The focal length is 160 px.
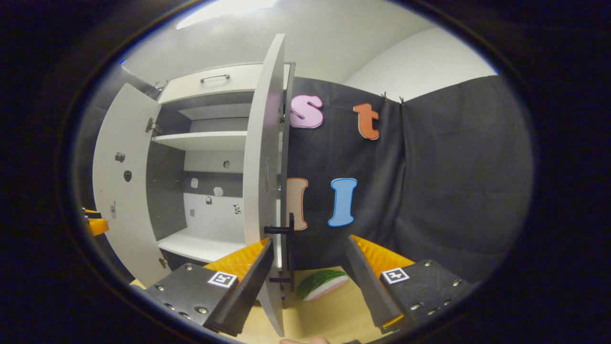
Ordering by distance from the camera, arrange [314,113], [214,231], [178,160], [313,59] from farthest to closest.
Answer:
[313,59]
[314,113]
[214,231]
[178,160]

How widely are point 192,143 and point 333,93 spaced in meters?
0.863

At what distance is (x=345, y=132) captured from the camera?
847 millimetres

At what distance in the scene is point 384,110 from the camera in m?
0.914

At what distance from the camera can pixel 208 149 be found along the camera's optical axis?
0.574 meters

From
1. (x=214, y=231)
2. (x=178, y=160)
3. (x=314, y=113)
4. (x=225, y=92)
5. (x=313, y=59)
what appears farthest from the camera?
(x=313, y=59)

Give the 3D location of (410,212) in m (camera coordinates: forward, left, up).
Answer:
(0.806, -0.679, -0.270)

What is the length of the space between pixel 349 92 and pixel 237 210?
1055mm

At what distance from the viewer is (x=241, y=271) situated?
78 millimetres

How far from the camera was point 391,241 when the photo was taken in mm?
903

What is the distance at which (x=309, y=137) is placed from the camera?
819 mm

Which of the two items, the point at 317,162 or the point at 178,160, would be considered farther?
the point at 317,162

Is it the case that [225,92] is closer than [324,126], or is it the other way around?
[225,92]

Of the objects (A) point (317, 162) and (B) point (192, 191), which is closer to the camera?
(B) point (192, 191)

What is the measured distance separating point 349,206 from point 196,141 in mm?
845

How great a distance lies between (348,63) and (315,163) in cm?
204.0

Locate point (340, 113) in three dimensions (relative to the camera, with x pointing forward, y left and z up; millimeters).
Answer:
(848, -206, 425)

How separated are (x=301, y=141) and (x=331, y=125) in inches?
8.24

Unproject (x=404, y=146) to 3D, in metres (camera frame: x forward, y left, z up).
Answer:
(0.913, -0.698, 0.236)

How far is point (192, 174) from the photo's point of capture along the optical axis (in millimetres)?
591

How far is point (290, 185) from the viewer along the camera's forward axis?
0.786m

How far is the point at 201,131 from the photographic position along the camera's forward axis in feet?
2.021

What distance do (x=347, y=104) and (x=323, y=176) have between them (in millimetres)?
544
